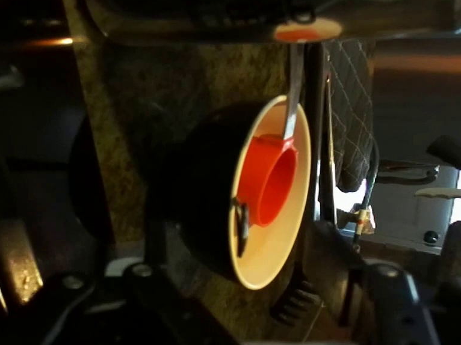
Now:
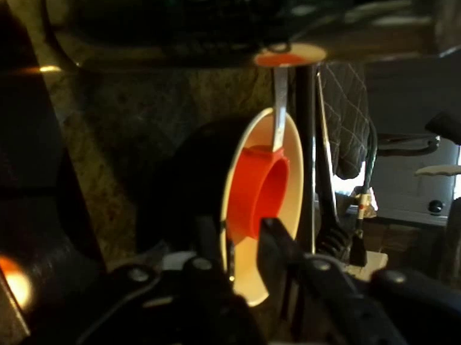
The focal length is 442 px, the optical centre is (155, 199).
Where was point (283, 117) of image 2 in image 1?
[295, 106]
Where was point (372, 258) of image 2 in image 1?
hidden
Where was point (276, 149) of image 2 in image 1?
[287, 138]
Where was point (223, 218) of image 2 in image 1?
[233, 196]
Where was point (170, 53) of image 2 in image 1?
[197, 24]
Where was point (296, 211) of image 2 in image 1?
[300, 205]
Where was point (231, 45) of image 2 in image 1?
[257, 16]
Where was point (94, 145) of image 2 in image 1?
[112, 117]
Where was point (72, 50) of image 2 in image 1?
[100, 19]
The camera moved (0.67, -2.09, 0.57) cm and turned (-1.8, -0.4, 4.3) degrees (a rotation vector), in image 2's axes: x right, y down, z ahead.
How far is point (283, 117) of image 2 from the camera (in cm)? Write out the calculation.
Same point in image 1: (295, 106)
Lens distortion: small
Corrected for the turn = (295, 106) rotated by (1.8, 0.4, -4.3) degrees = (291, 81)
Disparity in y = 81 − 117 = -36 px
Pixels from centre = 81 − 199 = -118 px
Depth = (focal length × move down − pixels from centre × move ahead) / disparity = (442 × (-2.09) − (-118) × 0.57) / (-36) = (-923.78 − (-67.26)) / (-36) = -856.52 / (-36) = 23.8 cm
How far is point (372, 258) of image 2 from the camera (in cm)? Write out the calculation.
Same point in image 1: hidden, so can't triangulate
Estimated depth ≈ 69.9 cm
